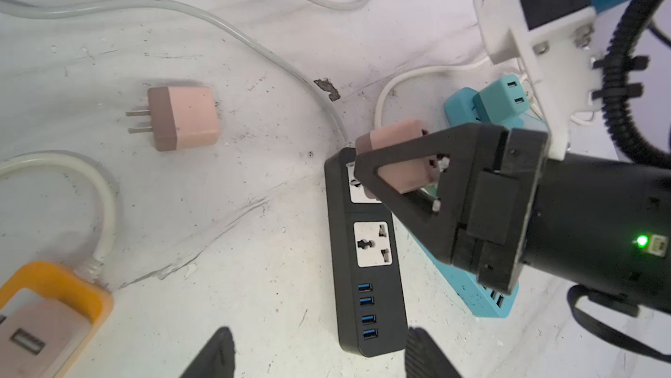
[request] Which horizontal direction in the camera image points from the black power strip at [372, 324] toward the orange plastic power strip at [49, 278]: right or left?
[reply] left
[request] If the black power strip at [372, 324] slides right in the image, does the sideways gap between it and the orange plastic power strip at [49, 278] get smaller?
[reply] no
